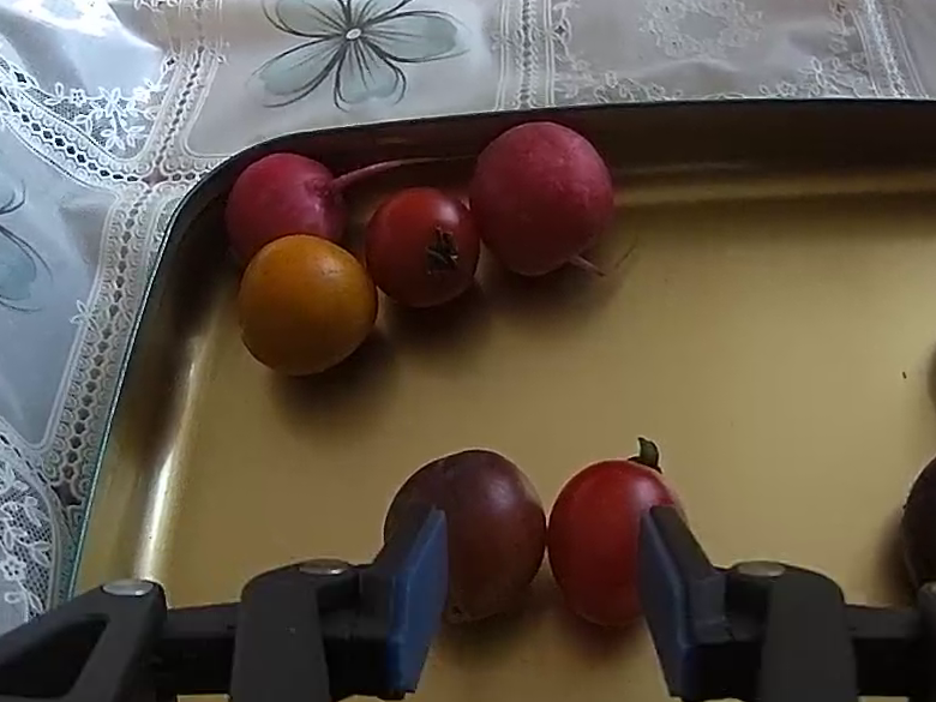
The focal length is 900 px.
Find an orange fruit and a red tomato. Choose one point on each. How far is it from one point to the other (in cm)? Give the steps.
Orange fruit: pixel (310, 303), depth ≈ 22.9 cm
Red tomato: pixel (597, 514), depth ≈ 19.3 cm
Gap in the image plane ≈ 8.7 cm
Depth gap = 22.9 - 19.3 = 3.6 cm
Total distance = sqrt(gap in the image plane^2 + depth gap^2) = sqrt(8.7^2 + 3.6^2) = 9.4 cm
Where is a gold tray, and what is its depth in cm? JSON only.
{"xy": [790, 255], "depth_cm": 26.4}
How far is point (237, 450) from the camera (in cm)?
23.3
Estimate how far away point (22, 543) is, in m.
0.18
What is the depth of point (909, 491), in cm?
22.2
